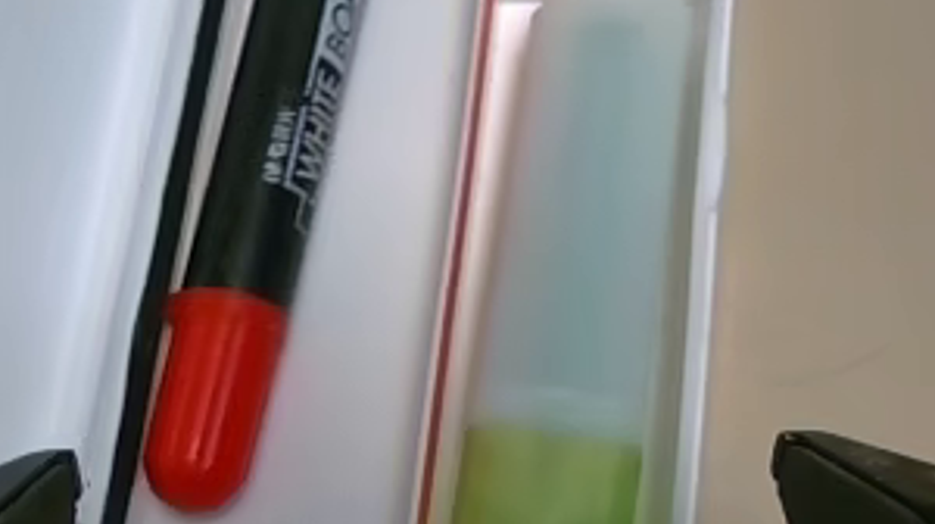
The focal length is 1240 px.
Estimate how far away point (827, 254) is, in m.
0.189
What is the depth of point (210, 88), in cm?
20.4
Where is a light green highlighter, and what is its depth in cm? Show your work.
Location: (568, 357)
Endpoints: (486, 318), (662, 343)
Size in pixels = sqrt((662 - 486)**2 + (343 - 318)**2) = 178 px
Physical size ~ 2.7 cm
Distance = focal length * physical size / size in pixels = 1240 * 2.7 / 178 = 18.8 cm
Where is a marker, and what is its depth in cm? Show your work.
Location: (229, 310)
Endpoints: (218, 143), (327, 170)
Size in pixels = sqrt((327 - 218)**2 + (170 - 143)**2) = 112 px
Physical size ~ 1.8 cm
Distance = focal length * physical size / size in pixels = 1240 * 1.8 / 112 = 19.9 cm
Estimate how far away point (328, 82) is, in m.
0.197
